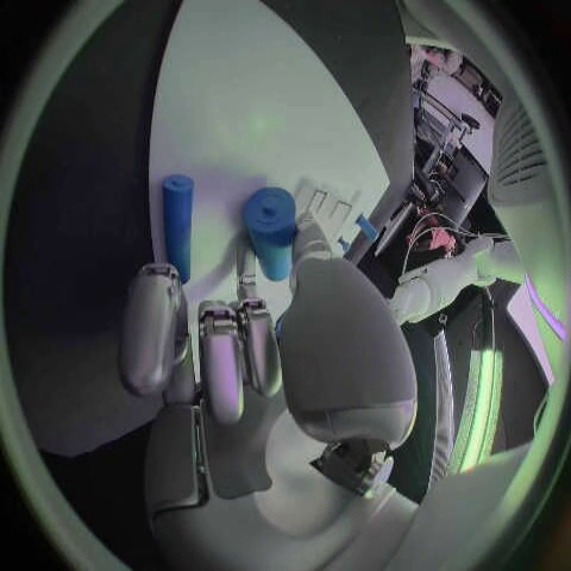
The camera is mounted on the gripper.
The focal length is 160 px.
<question>Estimate depth: the point at (252, 139).
1: 7.3 centimeters 2: 11.0 centimeters</question>
<answer>1: 7.3 centimeters</answer>
<question>the depth at the point at (325, 205)?
1: 23.1 centimeters 2: 13.6 centimeters</question>
<answer>2: 13.6 centimeters</answer>
<question>The point at (237, 221) — depth?
1: 10.5 centimeters 2: 22.4 centimeters</question>
<answer>1: 10.5 centimeters</answer>
<question>What depth does the camera see the point at (386, 192) at?
1: 29.3 centimeters 2: 89.9 centimeters 3: 42.5 centimeters 4: 61.8 centimeters</question>
<answer>1: 29.3 centimeters</answer>
<question>quick q: the point at (362, 135) farther from cam than the point at (295, 105)?
1: No 2: Yes</question>
<answer>2: Yes</answer>
<question>Find the depth of the point at (290, 117).
1: 7.6 centimeters 2: 4.1 centimeters 3: 2.3 centimeters</question>
<answer>1: 7.6 centimeters</answer>
